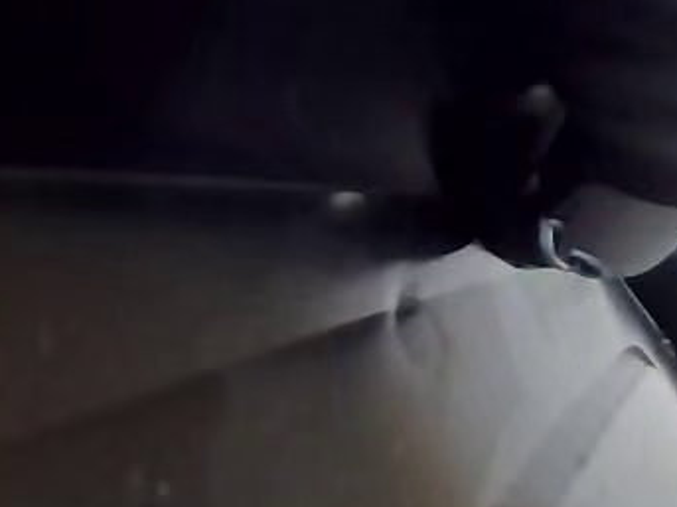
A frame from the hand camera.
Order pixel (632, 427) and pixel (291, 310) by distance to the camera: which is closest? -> pixel (291, 310)
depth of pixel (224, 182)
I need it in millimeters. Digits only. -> 71
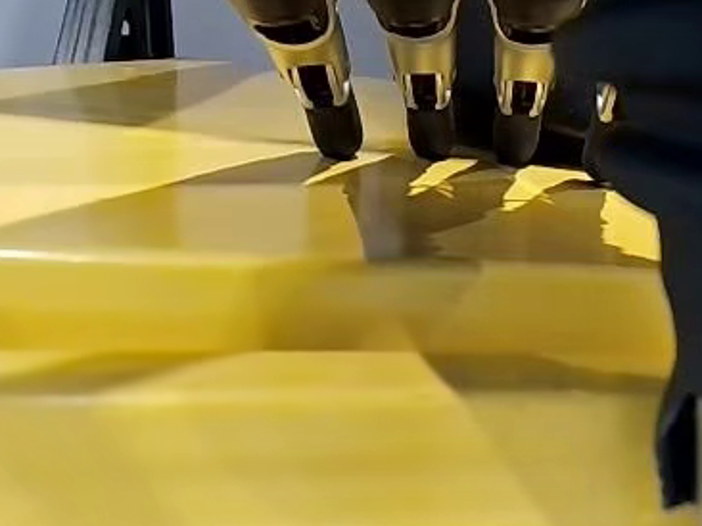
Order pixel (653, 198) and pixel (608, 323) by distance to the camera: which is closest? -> pixel (653, 198)
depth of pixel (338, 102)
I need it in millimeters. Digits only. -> 161
